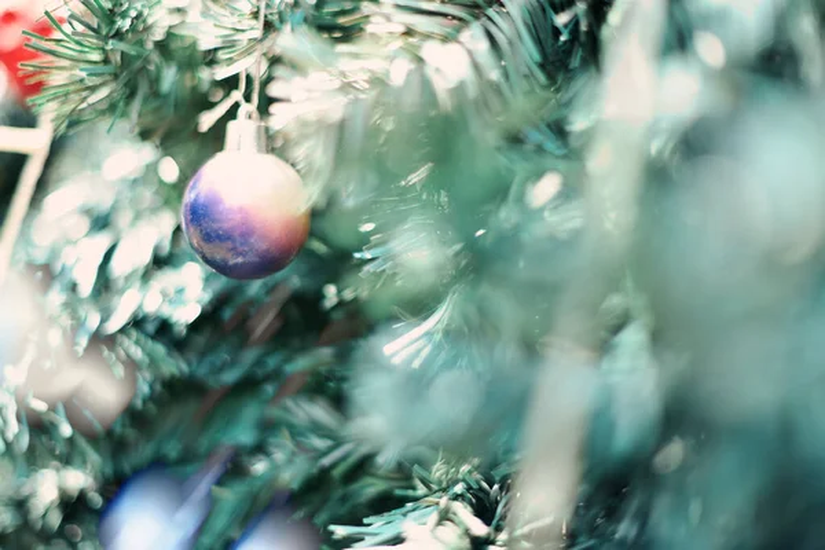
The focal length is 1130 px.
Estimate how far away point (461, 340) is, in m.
0.36
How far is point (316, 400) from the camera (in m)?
0.43
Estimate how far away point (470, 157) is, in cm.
33.3
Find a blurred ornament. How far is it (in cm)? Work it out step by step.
Pixel: (246, 206)
Opposite edges: (244, 117), (248, 278)
Apparent size = √((248 - 244)² + (278 - 117)²) = 161 px
True size ≈ 5.0 cm
Depth = focal length · true size / apparent size = 1130 · 5.0 / 161 = 35.1 cm
